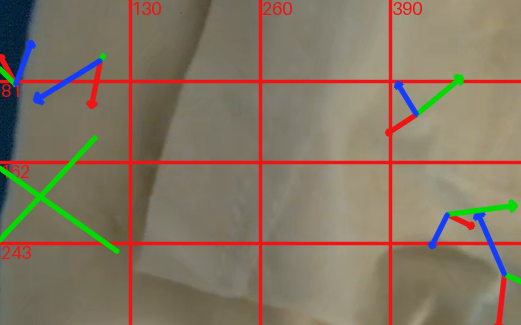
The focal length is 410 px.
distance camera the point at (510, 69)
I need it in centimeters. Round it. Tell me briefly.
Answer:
The depth is 10 cm.
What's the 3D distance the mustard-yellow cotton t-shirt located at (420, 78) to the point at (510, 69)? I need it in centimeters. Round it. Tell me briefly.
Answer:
roughly 2 cm
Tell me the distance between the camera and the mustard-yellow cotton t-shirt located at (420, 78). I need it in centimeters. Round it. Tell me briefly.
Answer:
Estimated at 9 cm.
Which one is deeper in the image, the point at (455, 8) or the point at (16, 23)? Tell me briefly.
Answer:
the point at (455, 8)
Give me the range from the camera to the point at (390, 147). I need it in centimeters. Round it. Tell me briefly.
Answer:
Approximately 9 cm.
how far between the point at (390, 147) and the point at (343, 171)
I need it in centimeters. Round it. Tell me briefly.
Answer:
About 1 cm.
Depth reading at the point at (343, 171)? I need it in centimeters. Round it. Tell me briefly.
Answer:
Its depth is about 9 cm.
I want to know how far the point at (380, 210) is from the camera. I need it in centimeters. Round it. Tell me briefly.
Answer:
Close to 10 cm.
